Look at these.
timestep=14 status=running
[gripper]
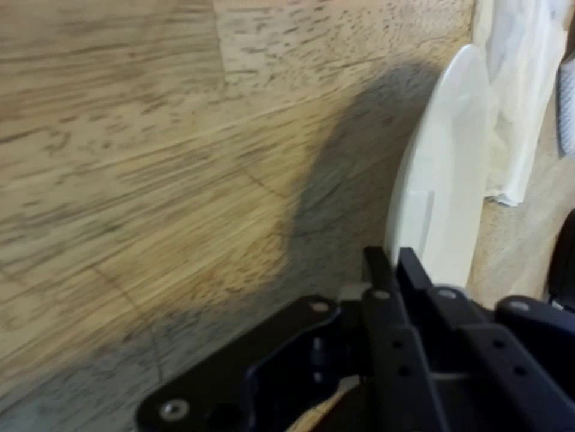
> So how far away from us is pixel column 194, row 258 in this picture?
About 14.3 centimetres from the camera.
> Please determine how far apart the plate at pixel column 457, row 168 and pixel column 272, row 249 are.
About 12.5 centimetres.
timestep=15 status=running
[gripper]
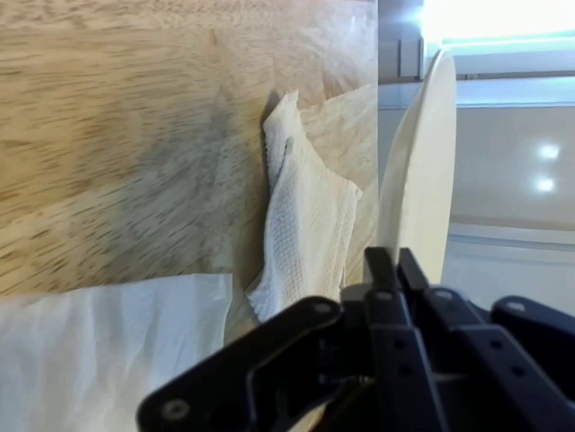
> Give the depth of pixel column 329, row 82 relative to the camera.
The depth is 43.2 centimetres.
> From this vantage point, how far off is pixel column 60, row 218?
The depth is 18.5 centimetres.
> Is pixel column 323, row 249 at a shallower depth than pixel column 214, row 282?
No.
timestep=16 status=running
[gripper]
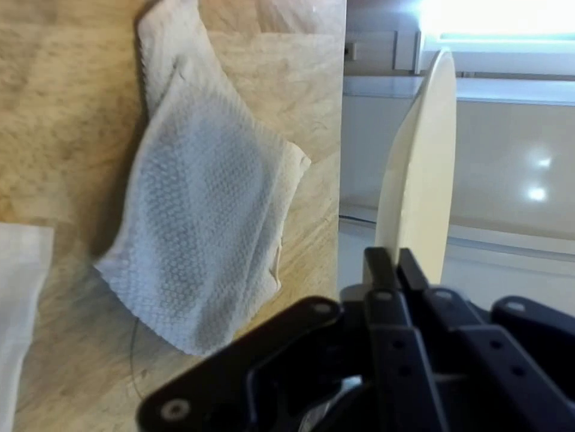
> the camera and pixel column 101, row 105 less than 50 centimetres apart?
Yes.
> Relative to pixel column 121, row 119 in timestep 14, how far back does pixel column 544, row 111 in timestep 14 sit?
Approximately 24.5 centimetres.
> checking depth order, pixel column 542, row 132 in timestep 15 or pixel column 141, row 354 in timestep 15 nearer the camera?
Pixel column 141, row 354 in timestep 15 is nearer the lens.
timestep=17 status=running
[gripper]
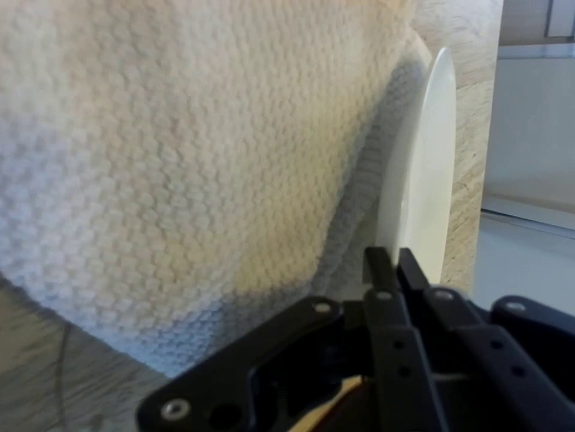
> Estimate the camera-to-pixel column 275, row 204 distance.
Looks like 15.5 centimetres.
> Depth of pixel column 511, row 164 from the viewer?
Looks like 107.9 centimetres.
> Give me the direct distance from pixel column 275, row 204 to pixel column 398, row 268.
I'd say 4.8 centimetres.
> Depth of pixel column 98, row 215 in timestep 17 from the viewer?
Approximately 11.2 centimetres.
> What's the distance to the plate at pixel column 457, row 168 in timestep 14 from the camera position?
23.4 centimetres or so.
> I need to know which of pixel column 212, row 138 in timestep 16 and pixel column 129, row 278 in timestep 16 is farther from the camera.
Probably pixel column 212, row 138 in timestep 16.
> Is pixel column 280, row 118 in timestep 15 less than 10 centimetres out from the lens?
No.
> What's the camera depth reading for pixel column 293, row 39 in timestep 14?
About 15.2 centimetres from the camera.
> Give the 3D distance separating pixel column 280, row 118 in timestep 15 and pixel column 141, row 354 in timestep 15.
It comes to 18.6 centimetres.
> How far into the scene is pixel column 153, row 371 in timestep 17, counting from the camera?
I'd estimate 15.5 centimetres.
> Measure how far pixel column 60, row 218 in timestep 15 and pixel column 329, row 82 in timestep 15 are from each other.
~31.1 centimetres
